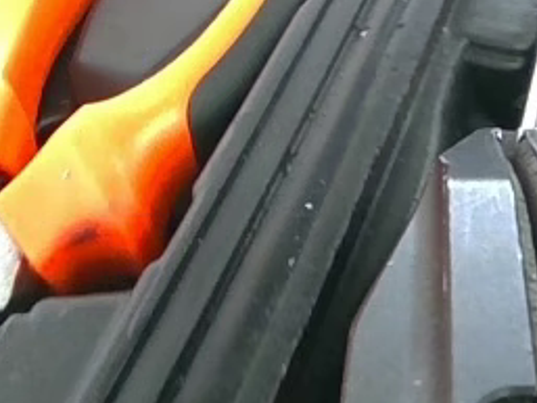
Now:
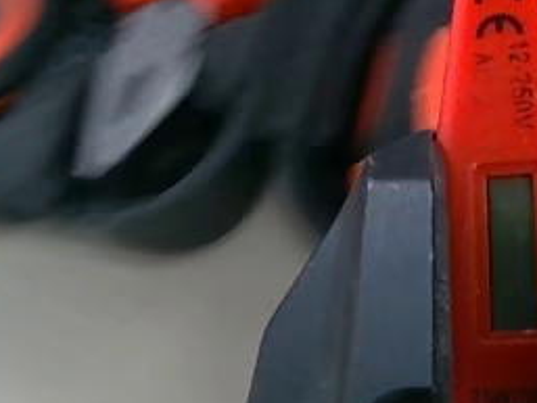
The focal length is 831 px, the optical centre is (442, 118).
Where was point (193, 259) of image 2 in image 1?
out of view
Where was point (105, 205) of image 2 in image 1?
out of view
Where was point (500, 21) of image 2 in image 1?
moved
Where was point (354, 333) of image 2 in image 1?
on the gripper
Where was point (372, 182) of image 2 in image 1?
on the gripper
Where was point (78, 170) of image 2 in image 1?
out of view
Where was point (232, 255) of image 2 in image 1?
out of view
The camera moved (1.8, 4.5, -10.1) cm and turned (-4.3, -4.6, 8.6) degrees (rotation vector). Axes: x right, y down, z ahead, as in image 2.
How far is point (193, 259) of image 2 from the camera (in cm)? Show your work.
Same point in image 1: out of view, so can't triangulate
Estimated depth: about 19.6 cm
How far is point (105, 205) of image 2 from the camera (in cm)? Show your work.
Same point in image 1: out of view, so can't triangulate
Estimated depth: about 18.3 cm
